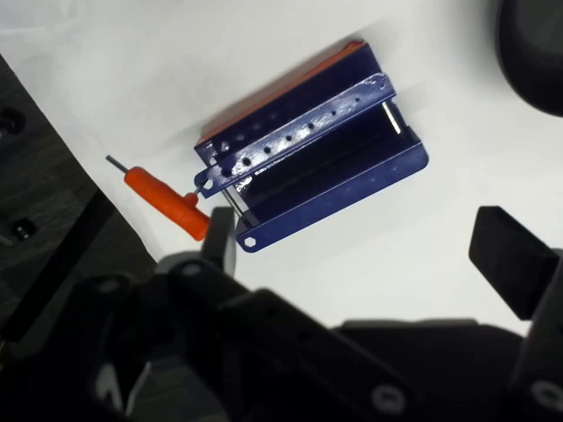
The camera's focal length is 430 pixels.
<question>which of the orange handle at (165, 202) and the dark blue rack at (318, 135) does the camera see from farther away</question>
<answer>the dark blue rack</answer>
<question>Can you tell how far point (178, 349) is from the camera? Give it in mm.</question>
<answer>102 mm</answer>
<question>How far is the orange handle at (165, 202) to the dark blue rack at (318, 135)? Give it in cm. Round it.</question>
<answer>15 cm</answer>
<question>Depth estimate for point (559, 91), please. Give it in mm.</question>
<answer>376 mm</answer>
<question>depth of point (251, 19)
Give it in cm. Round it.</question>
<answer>40 cm</answer>
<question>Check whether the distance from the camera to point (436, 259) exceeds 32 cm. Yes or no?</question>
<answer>yes</answer>
